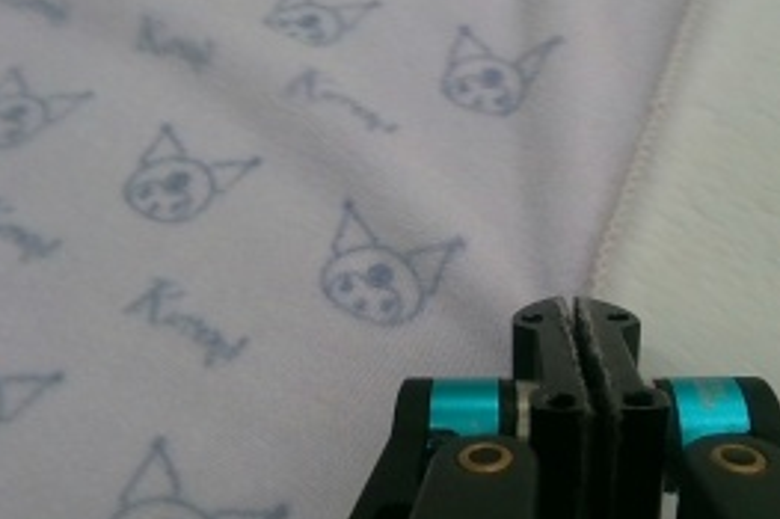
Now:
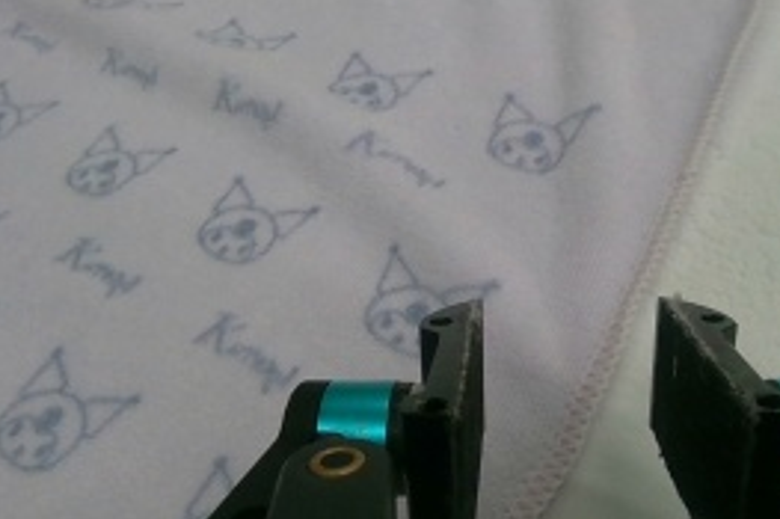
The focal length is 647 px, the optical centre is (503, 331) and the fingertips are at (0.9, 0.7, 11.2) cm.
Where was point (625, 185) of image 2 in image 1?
[592, 125]
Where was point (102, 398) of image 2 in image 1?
[19, 377]
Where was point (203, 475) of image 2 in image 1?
[139, 459]
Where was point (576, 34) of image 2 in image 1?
out of view
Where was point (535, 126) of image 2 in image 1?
[493, 62]
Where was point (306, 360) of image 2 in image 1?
[257, 330]
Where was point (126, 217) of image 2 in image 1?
[39, 172]
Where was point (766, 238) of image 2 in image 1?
[769, 217]
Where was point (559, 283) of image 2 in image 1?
[529, 242]
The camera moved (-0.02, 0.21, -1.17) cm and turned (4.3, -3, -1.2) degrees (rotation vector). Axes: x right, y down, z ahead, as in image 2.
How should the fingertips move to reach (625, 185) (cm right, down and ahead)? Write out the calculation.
Match in image 1: (592, 125)
Lens distortion: small
Without the rotation = (592, 125) rotated by (-4.3, 3, 1.2) degrees = (628, 178)
Shift in y = 178 - 185 = -7 px, too small to triangulate
Estimated depth: about 15.7 cm
Right of the camera = (x - centre x) * depth / focal length = (625 - 503) * 15.7 / 647 = 3.0 cm
Down from the camera = (y - centre y) * depth / focal length = (185 - 331) * 15.7 / 647 = -3.5 cm
From the fingertips = (right, down, depth) - fingertips = (3.0, -3.5, 15.7) - (0.9, 0.7, 11.2) = (2.1, -4.2, 4.5) cm
Between the fingers? no
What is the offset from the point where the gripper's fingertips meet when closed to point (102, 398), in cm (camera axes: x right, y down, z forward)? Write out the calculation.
Match in image 1: (19, 377)
Lens distortion: small
Without the rotation = (19, 377) rotated by (-4.3, 3, 1.2) degrees = (65, 414)
Shift in x = 65 - 102 = -37 px
Pixels from centre = 65 - 503 = -438 px
Depth = (focal length * move right - pixels from centre * move ahead) / shift = (647 * (-0.02) - (-438) * (-1.17)) / (-37) = (-12.94 - 512.46) / (-37) = -525.4 / (-37) = 14.2 cm
Right of the camera = (x - centre x) * depth / focal length = (102 - 503) * 14.2 / 647 = -8.8 cm
Down from the camera = (y - centre y) * depth / focal length = (398 - 331) * 14.2 / 647 = 1.5 cm
From the fingertips = (right, down, depth) - fingertips = (-8.8, 1.5, 14.2) - (0.9, 0.7, 11.2) = (-9.7, 0.8, 3.0) cm
Between the fingers? no
